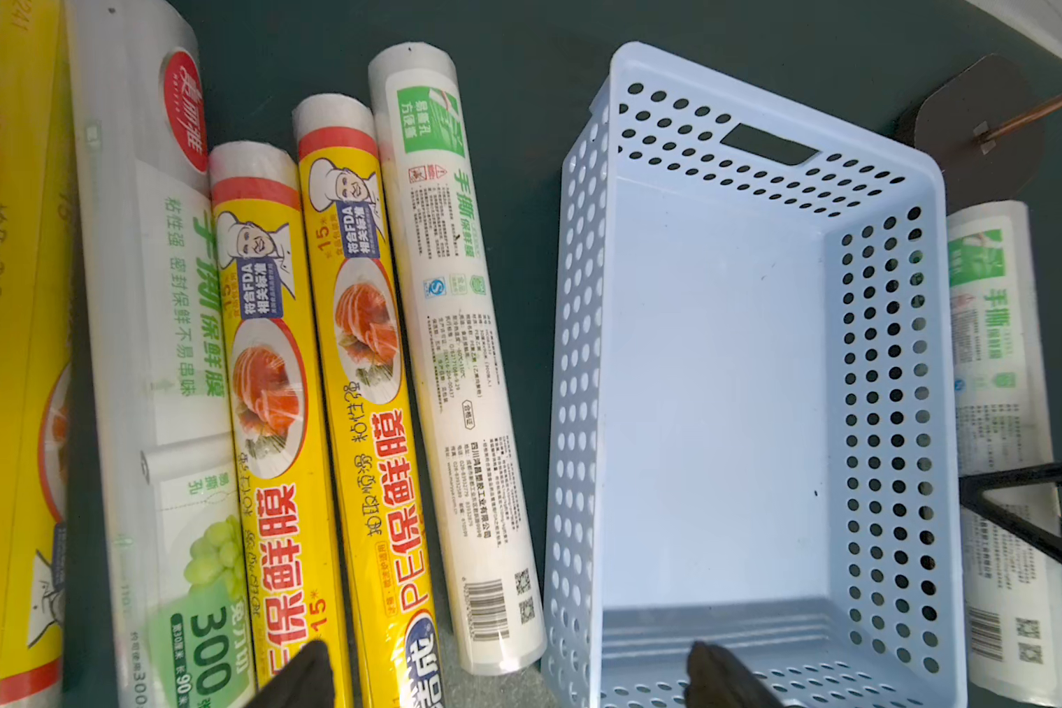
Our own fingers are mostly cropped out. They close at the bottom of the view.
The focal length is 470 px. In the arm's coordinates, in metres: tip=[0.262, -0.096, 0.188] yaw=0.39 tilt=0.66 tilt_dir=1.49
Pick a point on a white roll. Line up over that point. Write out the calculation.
White roll: at (456, 349)
Going straight down, the gripper lands at: (422, 548)
Gap right in the image ≈ 0.013 m
Gap up in the image ≈ 0.091 m
Image right, in the arm's axes = (cos(yaw), sin(yaw)) = (cos(0.39), sin(0.39)) = (0.925, 0.380)
Image up, in the arm's axes = (-sin(yaw), cos(yaw)) = (-0.380, 0.925)
Move = gap right × image right + gap up × image up = 0.013 × (0.925, 0.380) + 0.091 × (-0.380, 0.925) = (-0.023, 0.089) m
New position = tip + move = (0.262, -0.096) + (-0.023, 0.089) = (0.239, -0.007) m
Length of the move = √((-0.023)² + 0.089²) = 0.092 m
Lined up to begin with (within 0.02 m)? 0.092 ≥ 0.02, so no
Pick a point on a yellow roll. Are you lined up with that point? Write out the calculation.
Yellow roll: at (368, 407)
Going straight down, the gripper lands at: (422, 548)
Gap right in the image ≈ -0.027 m
Gap up in the image ≈ 0.064 m
Image right, in the arm's axes = (cos(yaw), sin(yaw)) = (cos(0.39), sin(0.39)) = (0.925, 0.380)
Image up, in the arm's axes = (-sin(yaw), cos(yaw)) = (-0.380, 0.925)
Move = gap right × image right + gap up × image up = -0.027 × (0.925, 0.380) + 0.064 × (-0.380, 0.925) = (-0.049, 0.049) m
New position = tip + move = (0.262, -0.096) + (-0.049, 0.049) = (0.213, -0.047) m
Length of the move = √((-0.049)² + 0.049²) = 0.069 m
Lined up (within 0.02 m)? 0.069 ≥ 0.02, so no
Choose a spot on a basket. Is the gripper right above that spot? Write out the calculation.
Basket: at (718, 407)
Going straight down, the gripper lands at: (422, 548)
Gap right in the image ≈ 0.206 m
Gap up in the image ≈ 0.072 m
Image right, in the arm's axes = (cos(yaw), sin(yaw)) = (cos(0.39), sin(0.39)) = (0.925, 0.380)
Image up, in the arm's axes = (-sin(yaw), cos(yaw)) = (-0.380, 0.925)
Move = gap right × image right + gap up × image up = 0.206 × (0.925, 0.380) + 0.072 × (-0.380, 0.925) = (0.163, 0.145) m
New position = tip + move = (0.262, -0.096) + (0.163, 0.145) = (0.425, 0.049) m
Length of the move = √(0.163² + 0.145²) = 0.218 m
Lined up (within 0.02 m)? 0.218 ≥ 0.02, so no
